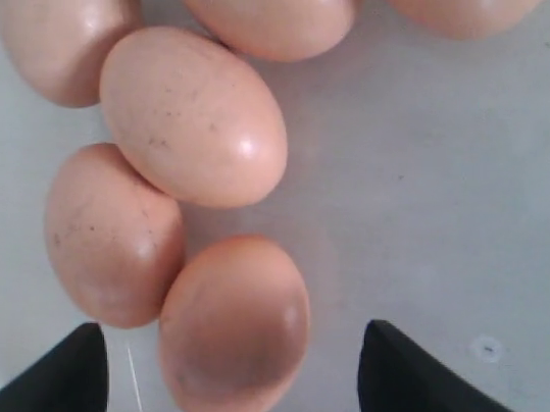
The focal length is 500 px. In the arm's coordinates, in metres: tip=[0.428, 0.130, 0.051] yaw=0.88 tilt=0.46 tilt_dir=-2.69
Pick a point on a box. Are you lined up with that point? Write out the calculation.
Box: at (439, 203)
Where the gripper would land: (244, 343)
Gap right in the image ≈ 0.042 m
Gap up in the image ≈ 0.034 m
Image right, in the arm's axes = (cos(yaw), sin(yaw)) = (cos(0.88), sin(0.88)) = (0.637, 0.771)
Image up, in the arm's axes = (-sin(yaw), cos(yaw)) = (-0.771, 0.637)
Move = gap right × image right + gap up × image up = 0.042 × (0.637, 0.771) + 0.034 × (-0.771, 0.637) = (0.001, 0.054) m
Target = tip + move = (0.428, 0.130) + (0.001, 0.054) = (0.429, 0.184) m
Length of the move = √(0.001² + 0.054²) = 0.054 m
Lined up (within 0.02 m)? 0.054 ≥ 0.02, so no
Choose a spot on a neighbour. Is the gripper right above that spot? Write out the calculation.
Neighbour: at (111, 235)
Where the gripper would land: (244, 343)
Gap right in the image ≈ -0.042 m
Gap up in the image ≈ 0.024 m
Image right, in the arm's axes = (cos(yaw), sin(yaw)) = (cos(0.88), sin(0.88)) = (0.637, 0.771)
Image up, in the arm's axes = (-sin(yaw), cos(yaw)) = (-0.771, 0.637)
Move = gap right × image right + gap up × image up = -0.042 × (0.637, 0.771) + 0.024 × (-0.771, 0.637) = (-0.045, -0.017) m
Target = tip + move = (0.428, 0.130) + (-0.045, -0.017) = (0.383, 0.113) m
Length of the move = √((-0.045)² + (-0.017)²) = 0.048 m
Lined up (within 0.02 m)? 0.048 ≥ 0.02, so no
